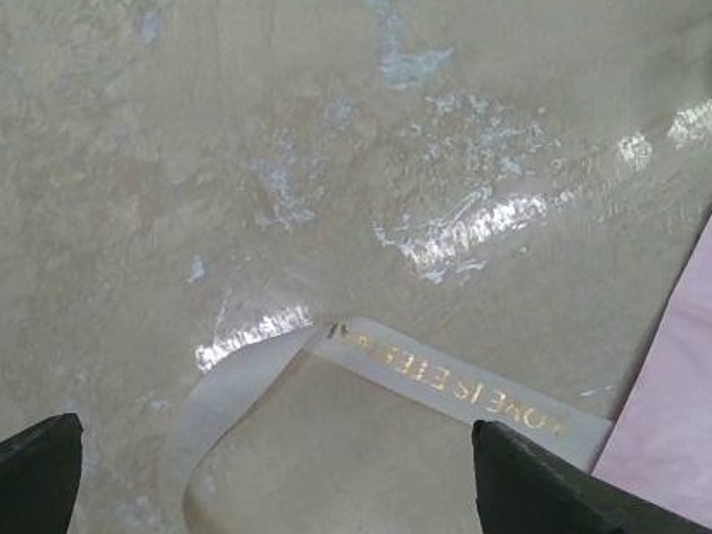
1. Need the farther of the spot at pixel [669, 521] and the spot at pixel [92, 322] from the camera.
The spot at pixel [92, 322].
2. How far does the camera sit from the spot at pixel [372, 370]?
30.3 centimetres.
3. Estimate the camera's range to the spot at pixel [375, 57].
31.7 centimetres.
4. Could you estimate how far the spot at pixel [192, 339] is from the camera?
30.9 centimetres.
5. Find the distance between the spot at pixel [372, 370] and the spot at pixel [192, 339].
8.5 centimetres.
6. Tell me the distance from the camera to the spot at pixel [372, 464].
30.0 centimetres.
